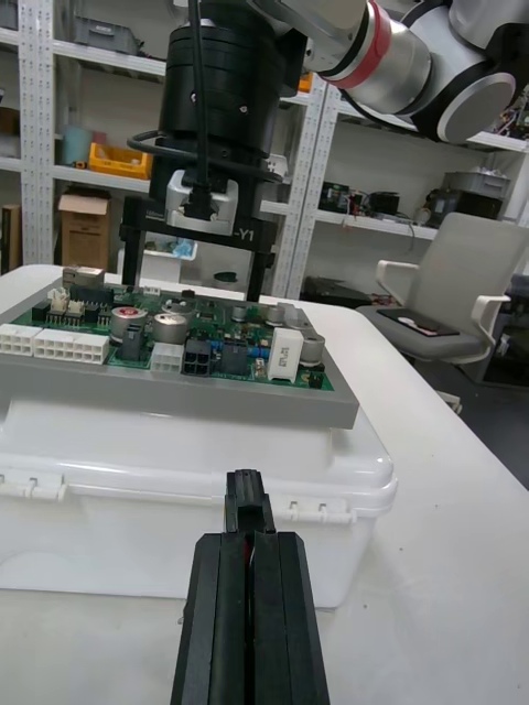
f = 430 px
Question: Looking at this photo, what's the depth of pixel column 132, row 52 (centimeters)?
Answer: 206.6

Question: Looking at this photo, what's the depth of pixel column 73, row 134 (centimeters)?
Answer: 224.2

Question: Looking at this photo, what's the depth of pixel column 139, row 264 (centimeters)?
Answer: 34.6

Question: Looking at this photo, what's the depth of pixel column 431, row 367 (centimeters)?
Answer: 273.6

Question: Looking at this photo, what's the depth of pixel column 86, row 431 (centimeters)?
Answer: 21.2

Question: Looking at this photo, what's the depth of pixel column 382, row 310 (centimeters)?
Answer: 203.9

